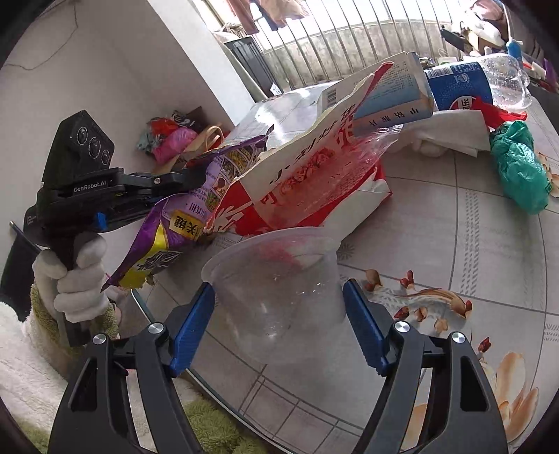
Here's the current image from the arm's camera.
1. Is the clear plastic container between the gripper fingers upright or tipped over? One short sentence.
It is tipped over on its side.
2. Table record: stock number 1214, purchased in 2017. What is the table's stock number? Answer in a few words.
Stock number 1214
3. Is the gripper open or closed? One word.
Open
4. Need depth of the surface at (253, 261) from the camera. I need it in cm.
10
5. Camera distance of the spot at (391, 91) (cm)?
17
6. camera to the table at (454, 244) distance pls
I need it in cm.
12
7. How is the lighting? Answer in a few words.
Bright, from the window side
